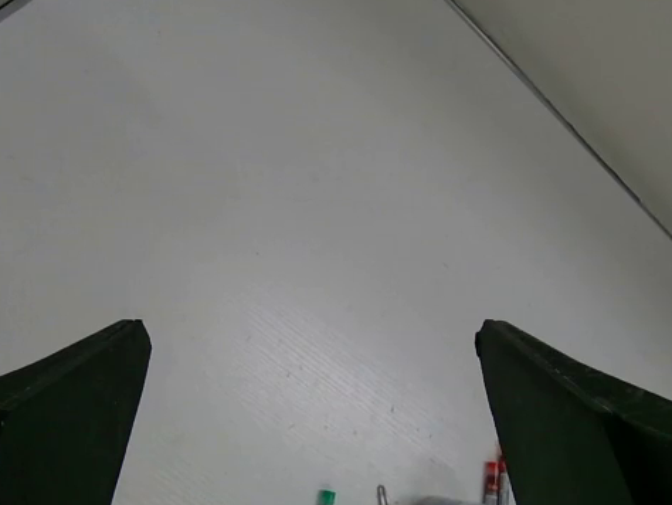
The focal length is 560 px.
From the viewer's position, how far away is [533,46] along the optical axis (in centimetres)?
66.3

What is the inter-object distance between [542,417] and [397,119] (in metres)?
0.469

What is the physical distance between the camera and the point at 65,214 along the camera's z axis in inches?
14.99

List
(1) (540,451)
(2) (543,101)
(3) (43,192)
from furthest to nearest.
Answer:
(2) (543,101), (3) (43,192), (1) (540,451)

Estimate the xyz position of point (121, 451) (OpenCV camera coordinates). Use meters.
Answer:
(-0.051, 0.047, 0.129)

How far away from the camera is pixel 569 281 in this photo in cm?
59.8

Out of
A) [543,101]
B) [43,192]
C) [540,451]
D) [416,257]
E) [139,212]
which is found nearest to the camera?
[540,451]

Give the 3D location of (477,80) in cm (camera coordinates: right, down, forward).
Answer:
(15.6, -19.0, 61.9)

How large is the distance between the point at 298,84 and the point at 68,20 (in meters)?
0.189

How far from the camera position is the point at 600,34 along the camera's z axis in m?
0.612

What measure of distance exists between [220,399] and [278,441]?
54 millimetres

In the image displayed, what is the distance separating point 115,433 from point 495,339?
0.309 ft

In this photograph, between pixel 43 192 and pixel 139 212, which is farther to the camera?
pixel 139 212

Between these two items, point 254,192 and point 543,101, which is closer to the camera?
point 254,192

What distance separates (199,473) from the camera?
1.226 feet

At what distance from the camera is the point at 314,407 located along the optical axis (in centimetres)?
42.5

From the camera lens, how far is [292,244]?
17.94 inches

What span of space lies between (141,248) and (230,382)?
0.380ft

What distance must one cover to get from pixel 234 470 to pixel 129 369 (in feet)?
0.921

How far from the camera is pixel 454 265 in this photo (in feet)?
1.736

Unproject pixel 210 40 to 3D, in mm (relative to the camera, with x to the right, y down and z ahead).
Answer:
(-107, -180, 474)

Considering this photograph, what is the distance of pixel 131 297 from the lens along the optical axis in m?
0.385

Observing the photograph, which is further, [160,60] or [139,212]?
[160,60]
